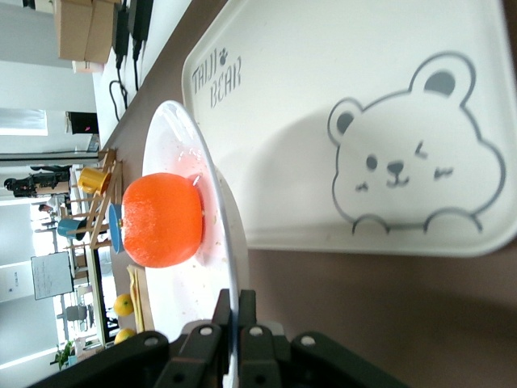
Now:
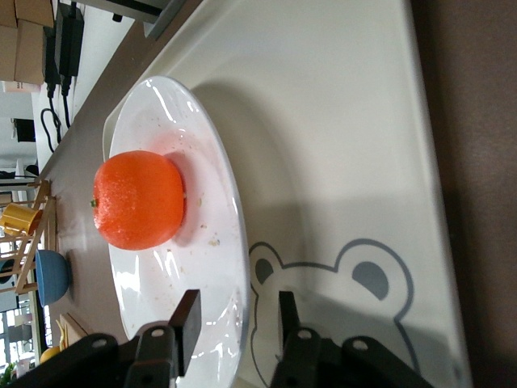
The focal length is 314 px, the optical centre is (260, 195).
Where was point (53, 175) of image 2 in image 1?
[118, 143]
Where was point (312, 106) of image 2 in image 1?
out of view
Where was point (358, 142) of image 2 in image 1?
out of view
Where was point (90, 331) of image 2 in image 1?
hidden
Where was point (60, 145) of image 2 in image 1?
[128, 110]
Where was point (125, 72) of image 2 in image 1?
[203, 13]
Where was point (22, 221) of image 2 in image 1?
[95, 181]
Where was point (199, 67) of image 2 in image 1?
out of view
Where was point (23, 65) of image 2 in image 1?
[93, 44]
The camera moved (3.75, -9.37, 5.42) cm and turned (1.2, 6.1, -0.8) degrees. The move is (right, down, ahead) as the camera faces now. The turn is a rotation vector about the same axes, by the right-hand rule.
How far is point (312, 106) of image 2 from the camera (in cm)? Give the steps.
Match in image 1: out of view, so can't triangulate
Depth by eye ~ 15.1 cm
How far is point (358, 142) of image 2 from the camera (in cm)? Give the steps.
Match in image 1: out of view, so can't triangulate
Depth by eye ~ 13.4 cm
